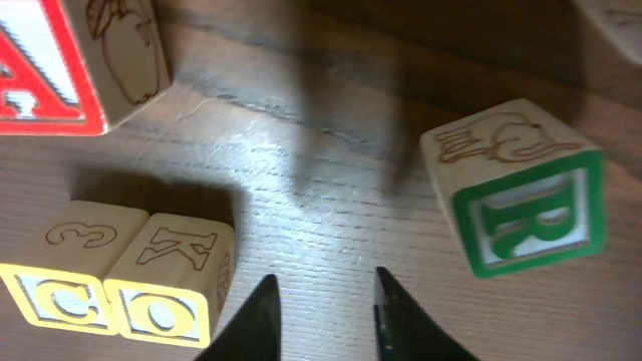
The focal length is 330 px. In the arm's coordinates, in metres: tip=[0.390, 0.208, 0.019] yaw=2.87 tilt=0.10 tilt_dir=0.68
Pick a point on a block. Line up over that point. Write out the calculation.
Block: pixel (516, 165)
Going straight down, the gripper lands at: (322, 238)
Offset right in the picture ≈ 0.042 m
Offset up in the picture ≈ 0.046 m
Picture right, in the arm's axes = (cos(yaw), sin(yaw)) = (cos(2.87), sin(2.87)) = (-0.963, 0.268)
Picture up, in the arm's axes = (-sin(yaw), cos(yaw)) = (-0.268, -0.963)
Move = offset right * picture right + offset up * picture up = 0.042 * (-0.963, 0.268) + 0.046 * (-0.268, -0.963) = (-0.053, -0.033) m
Target = tip + move = (0.390, 0.208) + (-0.053, -0.033) = (0.337, 0.175) m
Distance to move = sqrt((-0.053)^2 + (-0.033)^2) = 0.062 m
Lined up before the move (within 0.02 m)? 0.062 >= 0.02, so no
